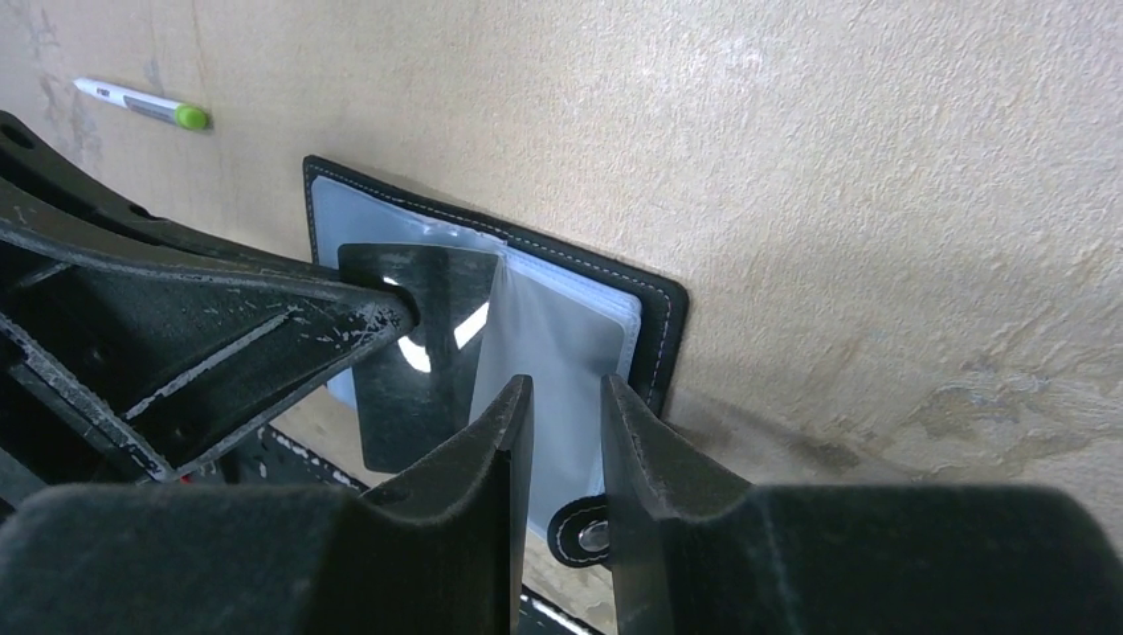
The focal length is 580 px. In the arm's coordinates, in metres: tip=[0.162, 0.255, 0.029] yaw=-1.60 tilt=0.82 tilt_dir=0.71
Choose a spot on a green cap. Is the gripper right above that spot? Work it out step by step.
Green cap: pixel (188, 115)
Where the gripper would land: (600, 366)
Error right in the picture: about -0.208 m
Error up in the picture: about 0.071 m
Picture right, in the arm's axes = (cos(yaw), sin(yaw)) = (cos(-1.60), sin(-1.60)) = (-0.029, -1.000)
Picture up, in the arm's axes = (-sin(yaw), cos(yaw)) = (1.000, -0.029)
Move = error right * picture right + error up * picture up = -0.208 * (-0.029, -1.000) + 0.071 * (1.000, -0.029) = (0.077, 0.206) m
Target = tip + move = (0.162, 0.255) + (0.077, 0.206) = (0.239, 0.461) m
Length of the move = sqrt(0.077^2 + 0.206^2) = 0.220 m
Lined up (within 0.02 m)? 0.220 >= 0.02, so no
